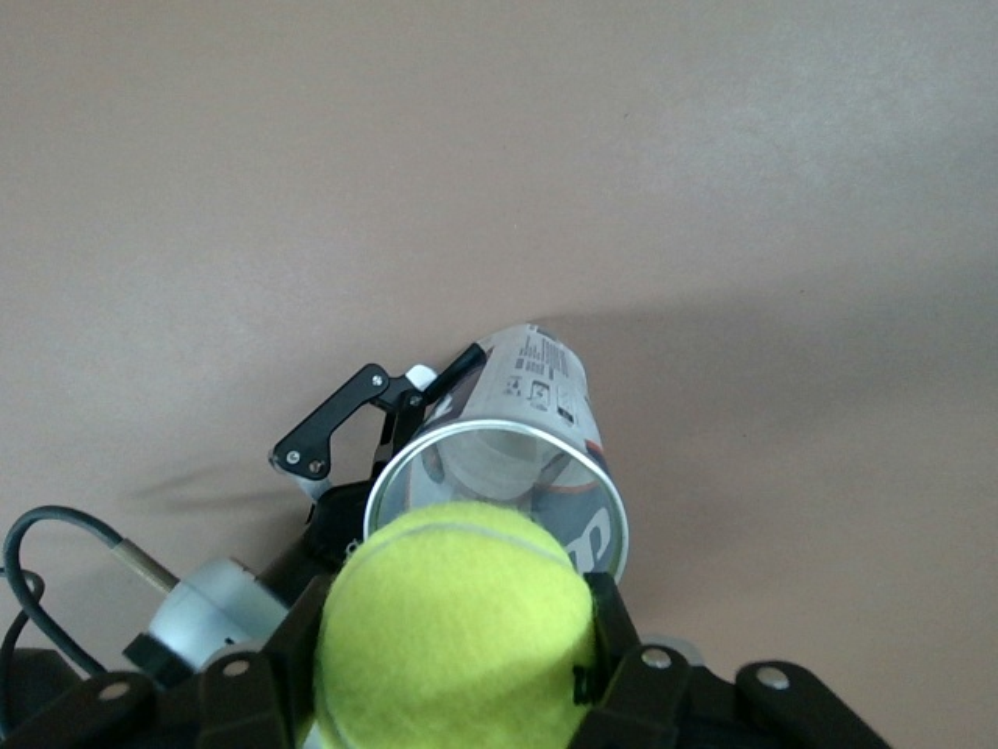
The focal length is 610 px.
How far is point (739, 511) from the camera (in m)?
0.378
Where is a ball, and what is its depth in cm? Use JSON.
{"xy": [456, 624], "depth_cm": 11.6}
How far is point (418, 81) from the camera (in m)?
0.345
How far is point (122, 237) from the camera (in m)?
0.380
